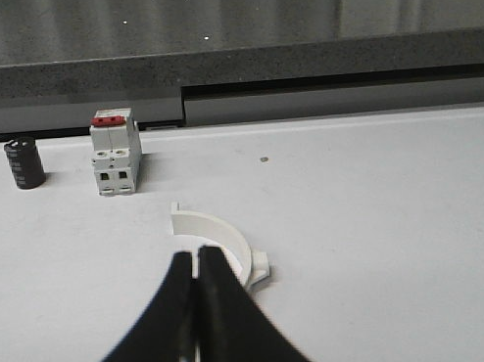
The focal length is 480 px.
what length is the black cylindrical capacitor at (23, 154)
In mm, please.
52 mm
